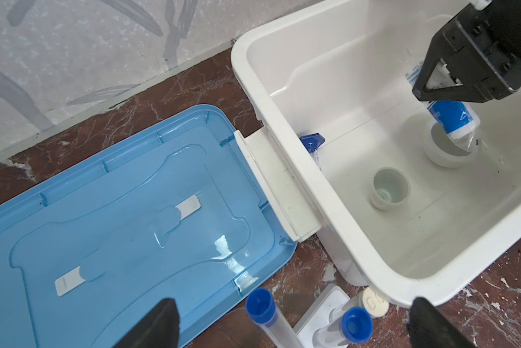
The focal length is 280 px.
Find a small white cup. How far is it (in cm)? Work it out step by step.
Position in the image: (388, 189)
Opposite edges: (370, 187), (410, 190)
Span in the image = sqrt((410 - 370)^2 + (190 - 187)^2) = 40 px
Real span ≈ 4.5 cm
Distance = focal length * real span / span in the image = 280 * 4.5 / 40 = 31.5 cm
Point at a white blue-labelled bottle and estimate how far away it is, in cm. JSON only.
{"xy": [454, 117], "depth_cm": 27.9}
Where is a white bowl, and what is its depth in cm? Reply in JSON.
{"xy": [442, 154], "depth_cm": 35.0}
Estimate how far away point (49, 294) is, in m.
0.299
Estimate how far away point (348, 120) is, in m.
0.415
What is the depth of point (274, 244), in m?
0.330
